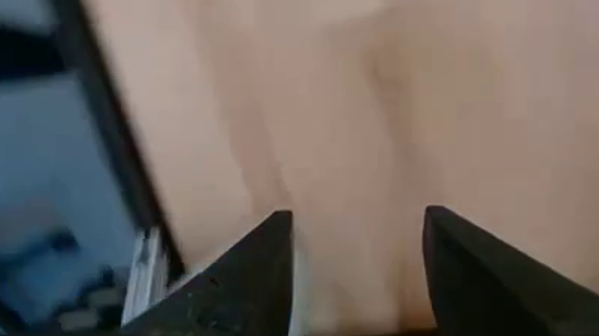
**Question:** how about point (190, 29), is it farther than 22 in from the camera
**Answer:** no

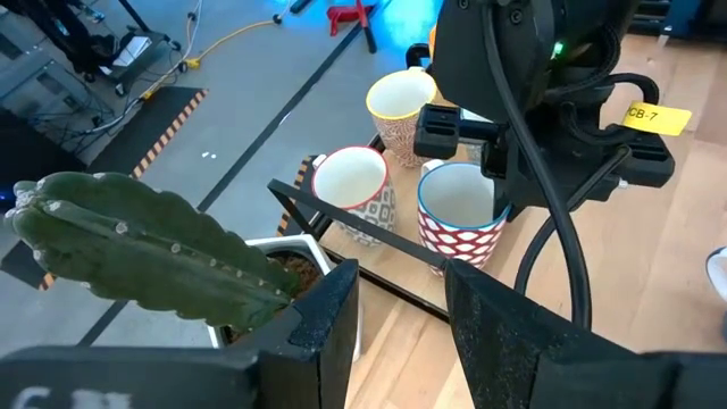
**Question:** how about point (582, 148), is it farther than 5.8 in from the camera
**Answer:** yes

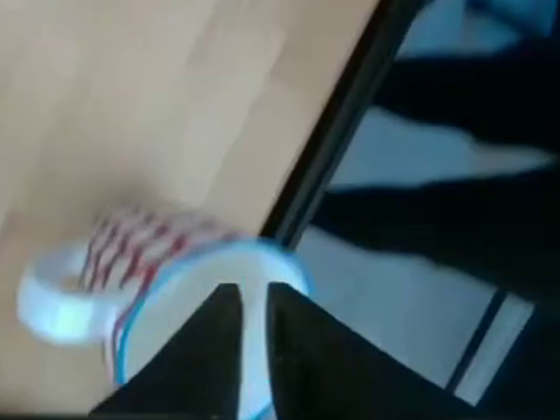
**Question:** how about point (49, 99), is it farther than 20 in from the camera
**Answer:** no

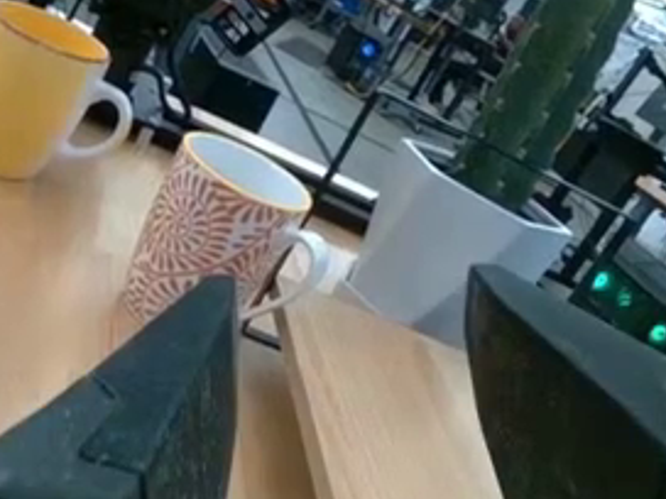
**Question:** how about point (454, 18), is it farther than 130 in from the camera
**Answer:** yes

